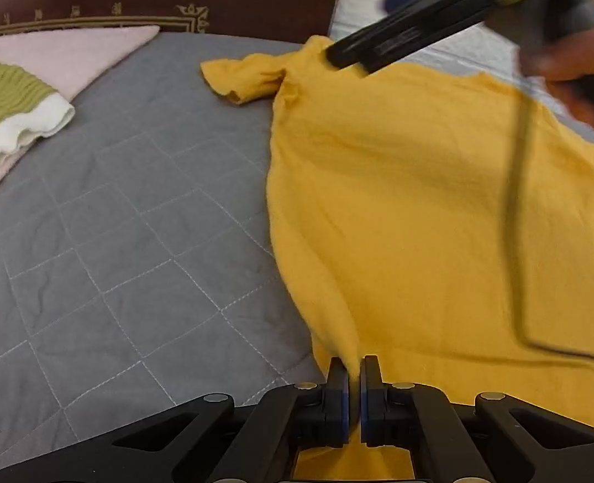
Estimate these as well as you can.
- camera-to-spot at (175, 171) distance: 281 mm
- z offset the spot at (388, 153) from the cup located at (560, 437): not in frame
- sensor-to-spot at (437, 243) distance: 258 mm
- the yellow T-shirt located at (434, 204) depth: 288 mm
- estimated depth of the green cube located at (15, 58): not in frame
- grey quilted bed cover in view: yes
